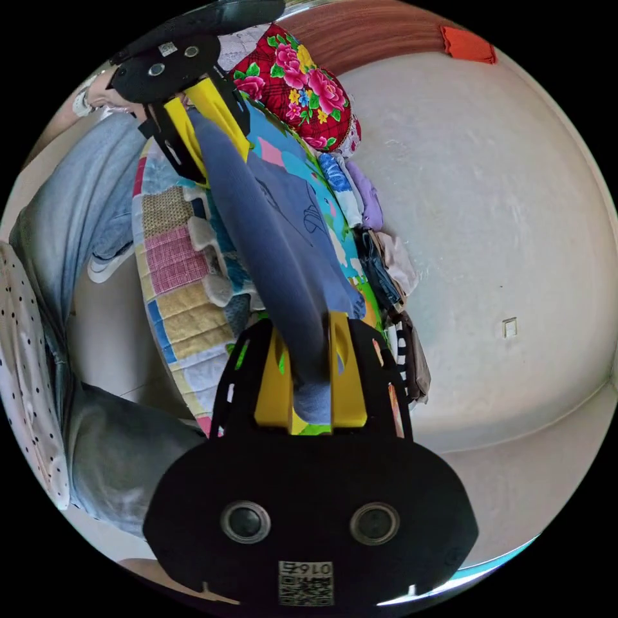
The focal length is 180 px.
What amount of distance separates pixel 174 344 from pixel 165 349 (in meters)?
0.02

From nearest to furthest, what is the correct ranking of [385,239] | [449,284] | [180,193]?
[180,193], [385,239], [449,284]

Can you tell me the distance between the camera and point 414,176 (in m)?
0.71

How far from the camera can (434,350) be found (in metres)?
0.93

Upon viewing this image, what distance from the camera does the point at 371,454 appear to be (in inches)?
1.72

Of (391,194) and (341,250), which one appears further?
(391,194)

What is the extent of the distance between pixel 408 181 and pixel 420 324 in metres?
0.81

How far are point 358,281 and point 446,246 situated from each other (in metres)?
0.64

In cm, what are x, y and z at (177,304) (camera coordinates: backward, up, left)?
(-16.7, 1.2, 14.4)

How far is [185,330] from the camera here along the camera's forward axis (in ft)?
0.55

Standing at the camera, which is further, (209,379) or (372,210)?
(372,210)

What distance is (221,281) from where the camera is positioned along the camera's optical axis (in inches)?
6.94

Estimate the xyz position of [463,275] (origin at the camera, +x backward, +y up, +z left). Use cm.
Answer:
(-74.0, 21.2, -81.6)

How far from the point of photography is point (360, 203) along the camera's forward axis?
2.102 ft

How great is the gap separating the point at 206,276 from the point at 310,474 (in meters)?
0.19

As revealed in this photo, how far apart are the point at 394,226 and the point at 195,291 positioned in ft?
3.33

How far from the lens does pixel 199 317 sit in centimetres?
17.5

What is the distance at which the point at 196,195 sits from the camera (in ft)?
0.56

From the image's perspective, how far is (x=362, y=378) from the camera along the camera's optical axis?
74 mm

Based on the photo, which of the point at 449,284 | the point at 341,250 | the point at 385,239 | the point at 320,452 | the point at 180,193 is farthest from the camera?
the point at 449,284

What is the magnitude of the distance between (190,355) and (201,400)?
5.3 centimetres

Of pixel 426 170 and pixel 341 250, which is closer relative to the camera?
pixel 341 250

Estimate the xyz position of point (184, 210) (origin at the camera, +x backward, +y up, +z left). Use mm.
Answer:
(-172, 131, 156)
